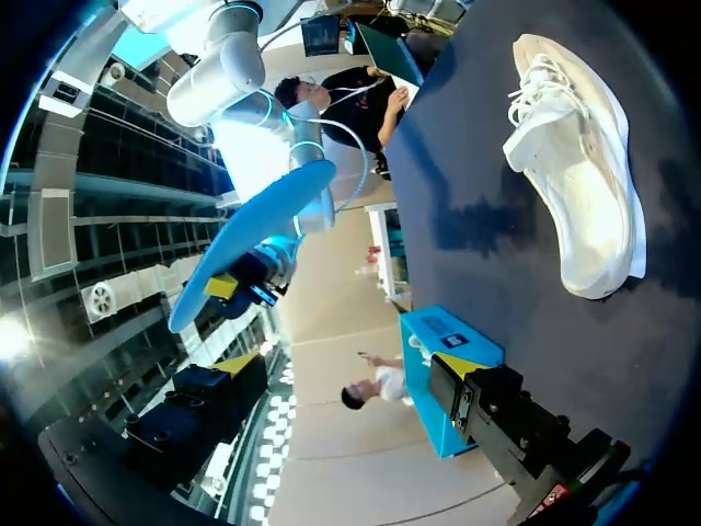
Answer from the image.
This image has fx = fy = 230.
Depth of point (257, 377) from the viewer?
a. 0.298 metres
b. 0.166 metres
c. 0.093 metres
c. 0.093 metres
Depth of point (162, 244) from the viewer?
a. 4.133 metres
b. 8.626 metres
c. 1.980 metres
a. 4.133 metres
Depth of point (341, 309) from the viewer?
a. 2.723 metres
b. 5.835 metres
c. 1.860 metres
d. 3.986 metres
a. 2.723 metres
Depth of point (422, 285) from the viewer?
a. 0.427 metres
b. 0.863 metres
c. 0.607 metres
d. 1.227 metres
b. 0.863 metres
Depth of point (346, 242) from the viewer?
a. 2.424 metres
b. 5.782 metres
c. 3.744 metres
a. 2.424 metres
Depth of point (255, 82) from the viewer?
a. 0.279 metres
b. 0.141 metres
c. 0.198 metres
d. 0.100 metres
a. 0.279 metres
